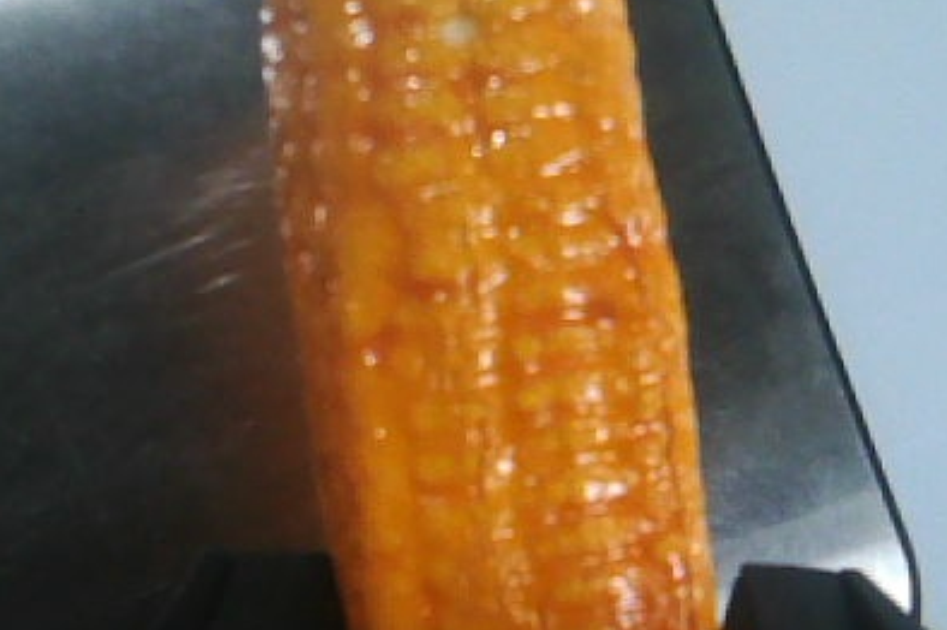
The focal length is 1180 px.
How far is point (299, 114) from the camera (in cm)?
10.4
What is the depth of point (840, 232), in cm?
23.3
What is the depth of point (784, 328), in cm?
17.9
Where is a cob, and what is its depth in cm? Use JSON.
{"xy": [496, 455], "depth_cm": 9.8}
